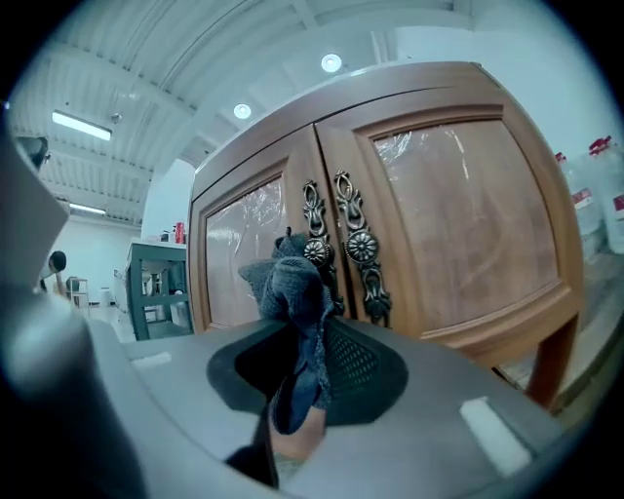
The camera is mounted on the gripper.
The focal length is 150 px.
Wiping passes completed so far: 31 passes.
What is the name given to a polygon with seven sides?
A heptagon
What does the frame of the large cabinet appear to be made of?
Brown wood
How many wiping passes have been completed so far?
A total of 31 wiping passes have been completed so far.
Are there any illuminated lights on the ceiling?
Yes, there are illuminated lights on the ceiling.
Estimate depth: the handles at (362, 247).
11.9 centimetres
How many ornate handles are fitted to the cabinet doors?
Two handles
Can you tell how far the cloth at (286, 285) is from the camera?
9.5 centimetres
